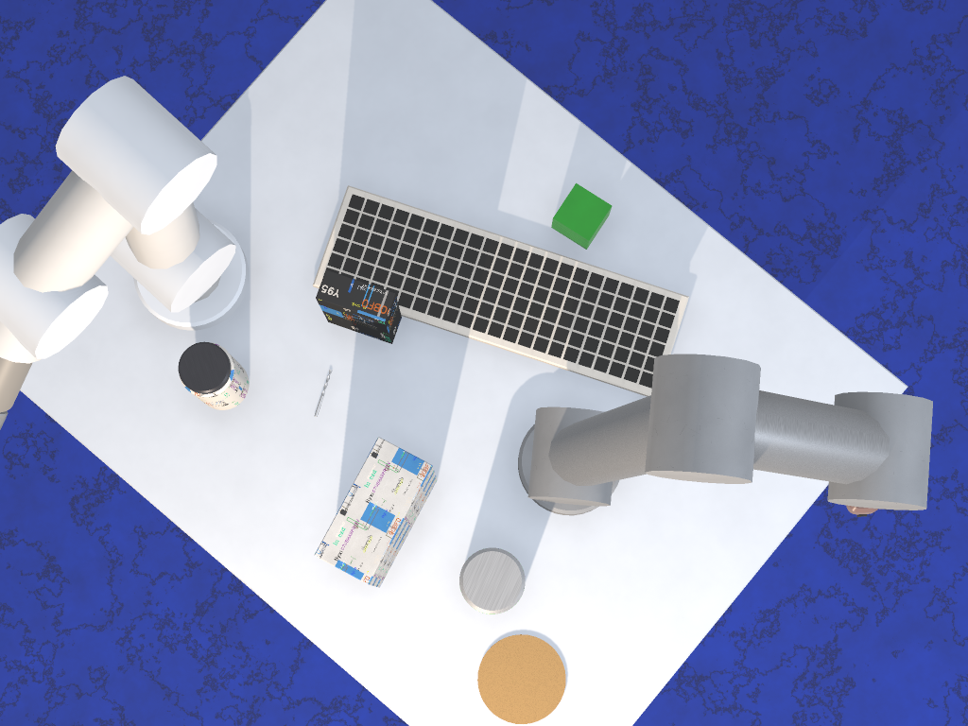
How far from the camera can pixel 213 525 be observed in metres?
2.072

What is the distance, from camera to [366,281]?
2097mm

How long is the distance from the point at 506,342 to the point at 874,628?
1121mm

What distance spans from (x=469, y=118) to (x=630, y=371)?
1.213 ft

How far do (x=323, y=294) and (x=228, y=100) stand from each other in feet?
3.854

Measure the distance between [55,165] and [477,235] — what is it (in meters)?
1.178

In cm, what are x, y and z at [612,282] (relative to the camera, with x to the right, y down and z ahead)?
(15.4, -9.7, 209.7)

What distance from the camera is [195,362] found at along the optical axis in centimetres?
194.6

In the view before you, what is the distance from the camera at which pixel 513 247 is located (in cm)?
210.3

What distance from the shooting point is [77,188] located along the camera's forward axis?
165.8cm

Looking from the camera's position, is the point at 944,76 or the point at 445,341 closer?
the point at 445,341

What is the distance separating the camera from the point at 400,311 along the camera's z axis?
2095 mm

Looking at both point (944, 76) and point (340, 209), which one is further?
point (944, 76)

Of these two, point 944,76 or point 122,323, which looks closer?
point 122,323

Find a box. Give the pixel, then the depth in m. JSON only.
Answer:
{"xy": [359, 306], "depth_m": 1.944}

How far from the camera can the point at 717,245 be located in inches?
83.51

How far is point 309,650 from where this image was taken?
289.2cm

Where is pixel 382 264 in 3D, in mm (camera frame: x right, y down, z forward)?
(-122, -119, 2100)
